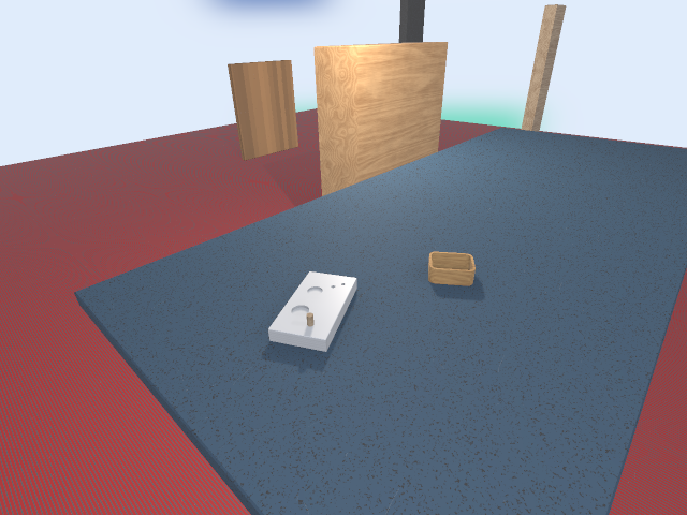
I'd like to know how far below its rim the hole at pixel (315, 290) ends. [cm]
0.3
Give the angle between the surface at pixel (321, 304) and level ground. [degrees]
0
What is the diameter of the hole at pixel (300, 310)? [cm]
2.6
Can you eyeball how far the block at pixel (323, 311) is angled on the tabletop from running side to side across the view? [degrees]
73
